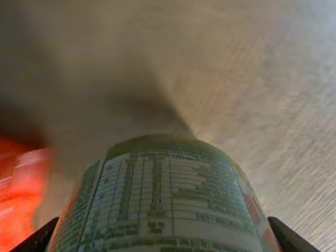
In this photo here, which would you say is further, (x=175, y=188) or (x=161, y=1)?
(x=161, y=1)

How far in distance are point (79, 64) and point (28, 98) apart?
36 mm

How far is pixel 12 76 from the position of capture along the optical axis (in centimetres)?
12.8

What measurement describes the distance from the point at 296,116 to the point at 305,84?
0.014m

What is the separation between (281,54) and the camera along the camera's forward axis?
99mm

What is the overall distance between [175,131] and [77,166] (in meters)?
0.061

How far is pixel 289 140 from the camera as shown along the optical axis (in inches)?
4.59

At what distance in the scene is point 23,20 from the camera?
11.2 cm

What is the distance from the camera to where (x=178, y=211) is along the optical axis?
2.39 inches

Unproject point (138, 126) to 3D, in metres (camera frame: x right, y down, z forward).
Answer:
(-0.014, 0.000, 0.128)

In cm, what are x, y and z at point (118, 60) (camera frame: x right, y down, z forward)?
(-2.1, -2.7, 11.3)

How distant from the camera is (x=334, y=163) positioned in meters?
0.118

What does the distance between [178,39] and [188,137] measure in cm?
4.5

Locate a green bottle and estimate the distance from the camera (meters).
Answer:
(164, 195), 0.065 meters

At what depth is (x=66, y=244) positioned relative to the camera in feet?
0.211

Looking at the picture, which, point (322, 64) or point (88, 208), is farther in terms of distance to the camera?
point (322, 64)

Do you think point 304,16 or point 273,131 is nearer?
point 304,16

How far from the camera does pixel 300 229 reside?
141 mm
